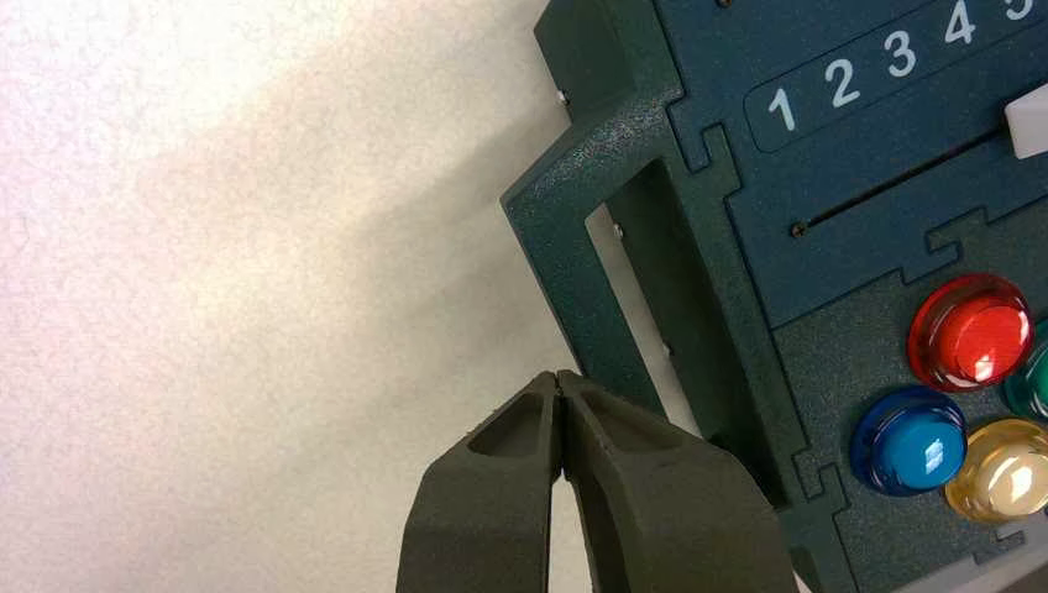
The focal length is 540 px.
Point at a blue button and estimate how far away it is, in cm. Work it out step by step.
Location: (907, 441)
Opposite edges: (908, 388), (908, 494)
Apparent span = 494 - 388 = 106 px
Physical span ≈ 3.1 cm
Distance from the camera = focal length · physical span / apparent span = 540 · 3.1 / 106 = 15.8 cm
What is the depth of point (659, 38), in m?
0.125
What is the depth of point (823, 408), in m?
0.152
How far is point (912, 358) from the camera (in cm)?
15.1
